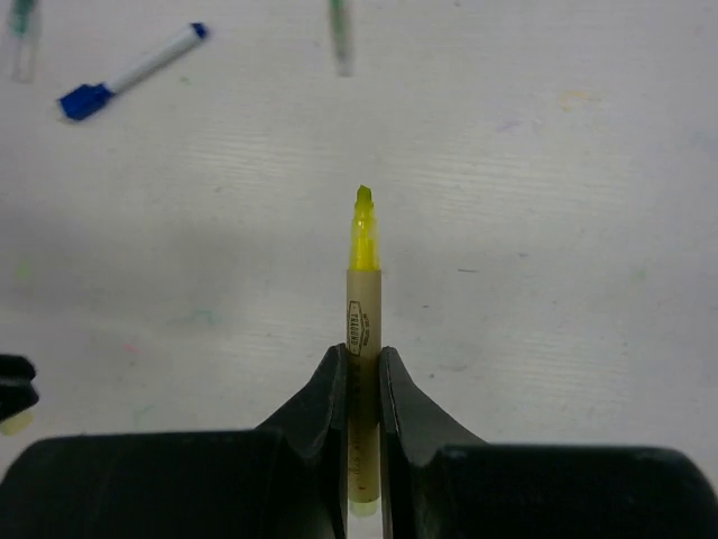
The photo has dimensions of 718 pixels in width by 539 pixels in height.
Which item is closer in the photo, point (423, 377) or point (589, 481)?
point (589, 481)

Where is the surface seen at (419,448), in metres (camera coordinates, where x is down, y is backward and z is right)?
(0.027, -0.069, 0.008)

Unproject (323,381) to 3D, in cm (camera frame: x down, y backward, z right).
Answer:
(2.6, -10.9, -1.1)

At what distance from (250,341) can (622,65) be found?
0.873ft

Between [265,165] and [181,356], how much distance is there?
138 millimetres

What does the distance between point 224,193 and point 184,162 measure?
0.111 feet

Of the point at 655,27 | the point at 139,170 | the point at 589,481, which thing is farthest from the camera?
the point at 139,170

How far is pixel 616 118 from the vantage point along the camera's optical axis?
235 mm

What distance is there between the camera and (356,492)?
121 mm

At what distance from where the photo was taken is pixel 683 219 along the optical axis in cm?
23.4

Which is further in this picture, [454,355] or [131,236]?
[131,236]

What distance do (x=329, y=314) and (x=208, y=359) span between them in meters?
0.09

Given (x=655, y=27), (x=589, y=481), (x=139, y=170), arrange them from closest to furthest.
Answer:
(x=589, y=481) < (x=655, y=27) < (x=139, y=170)

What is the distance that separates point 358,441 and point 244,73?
234 millimetres

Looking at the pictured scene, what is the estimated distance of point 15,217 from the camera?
304mm

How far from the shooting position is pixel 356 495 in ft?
0.40

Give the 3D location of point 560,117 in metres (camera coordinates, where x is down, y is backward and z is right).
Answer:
(-0.087, -0.240, 0.105)

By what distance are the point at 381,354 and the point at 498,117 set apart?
0.571 ft

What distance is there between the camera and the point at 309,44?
25.8cm

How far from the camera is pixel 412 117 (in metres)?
0.25

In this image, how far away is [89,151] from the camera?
290mm

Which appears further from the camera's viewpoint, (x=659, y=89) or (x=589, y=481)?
(x=659, y=89)

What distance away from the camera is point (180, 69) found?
0.896 ft
